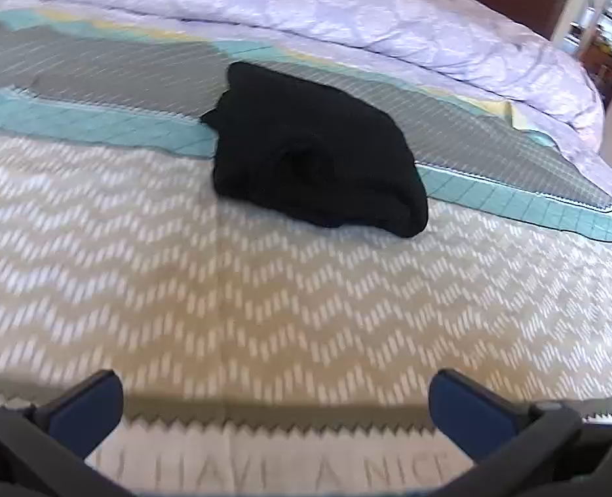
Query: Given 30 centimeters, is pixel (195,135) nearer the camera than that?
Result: Nope
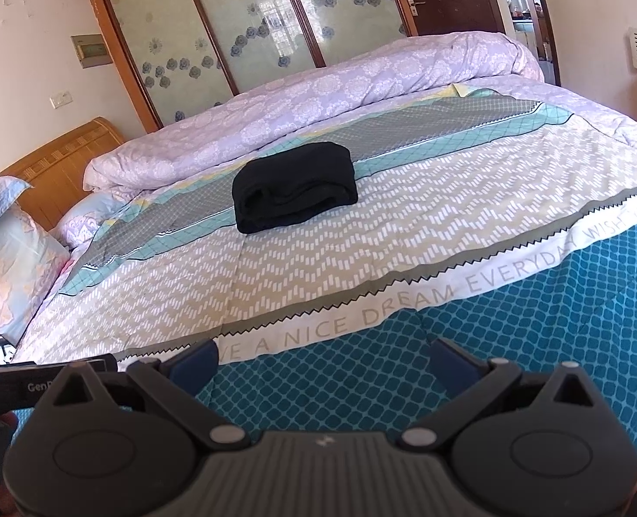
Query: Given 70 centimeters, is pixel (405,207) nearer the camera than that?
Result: Yep
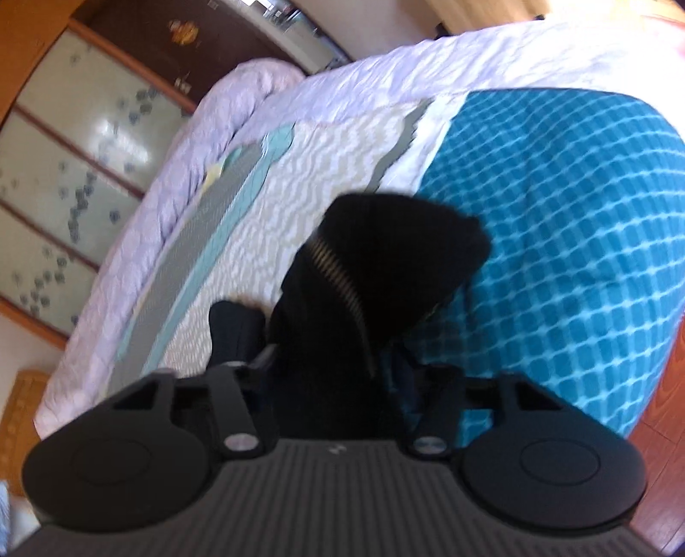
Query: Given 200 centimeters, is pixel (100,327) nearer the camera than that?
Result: Yep
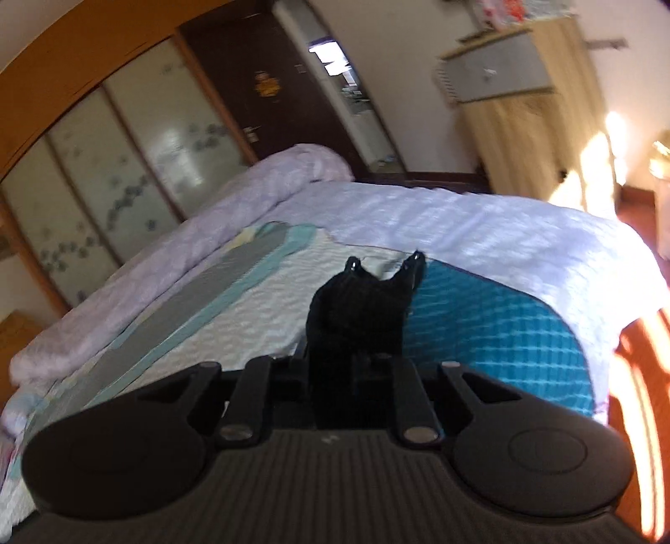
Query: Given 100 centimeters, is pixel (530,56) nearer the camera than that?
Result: Yep
